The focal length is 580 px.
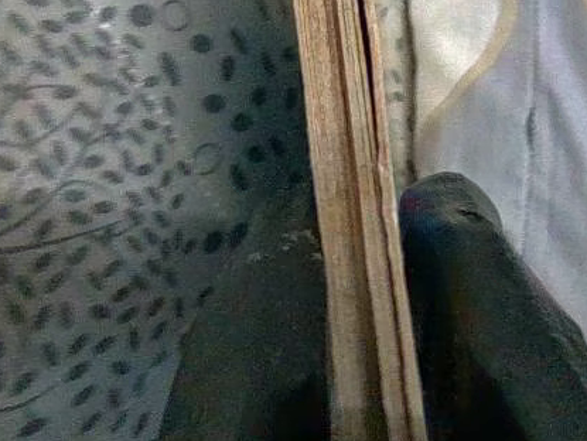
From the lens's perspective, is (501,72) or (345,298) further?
(501,72)

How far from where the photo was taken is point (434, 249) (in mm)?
70

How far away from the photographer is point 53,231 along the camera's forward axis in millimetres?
105

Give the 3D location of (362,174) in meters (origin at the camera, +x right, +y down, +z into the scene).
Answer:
(0.008, -0.006, 0.070)

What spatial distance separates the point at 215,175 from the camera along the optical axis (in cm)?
13.9

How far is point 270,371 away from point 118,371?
65 mm

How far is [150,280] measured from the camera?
123 millimetres

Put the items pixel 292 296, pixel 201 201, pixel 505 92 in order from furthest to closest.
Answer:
pixel 505 92 > pixel 201 201 > pixel 292 296

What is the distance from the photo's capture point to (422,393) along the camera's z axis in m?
0.071

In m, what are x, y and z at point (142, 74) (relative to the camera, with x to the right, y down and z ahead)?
(-0.032, -0.031, 0.121)

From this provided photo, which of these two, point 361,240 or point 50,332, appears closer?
point 361,240

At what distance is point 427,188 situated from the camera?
0.279 feet

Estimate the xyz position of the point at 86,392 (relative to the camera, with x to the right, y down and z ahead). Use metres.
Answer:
(-0.037, 0.031, 0.110)

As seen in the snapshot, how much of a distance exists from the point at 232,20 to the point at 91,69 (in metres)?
0.045

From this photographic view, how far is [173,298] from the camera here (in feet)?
0.419

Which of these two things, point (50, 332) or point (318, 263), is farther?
point (50, 332)

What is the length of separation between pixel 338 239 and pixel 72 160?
61 mm

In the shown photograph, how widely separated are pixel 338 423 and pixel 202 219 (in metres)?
0.075

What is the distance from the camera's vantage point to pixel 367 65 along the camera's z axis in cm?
7.3

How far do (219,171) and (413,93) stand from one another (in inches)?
5.83

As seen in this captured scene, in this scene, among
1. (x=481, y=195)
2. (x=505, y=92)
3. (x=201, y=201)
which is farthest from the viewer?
(x=505, y=92)

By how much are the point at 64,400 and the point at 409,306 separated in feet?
0.220

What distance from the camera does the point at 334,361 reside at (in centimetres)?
6.9
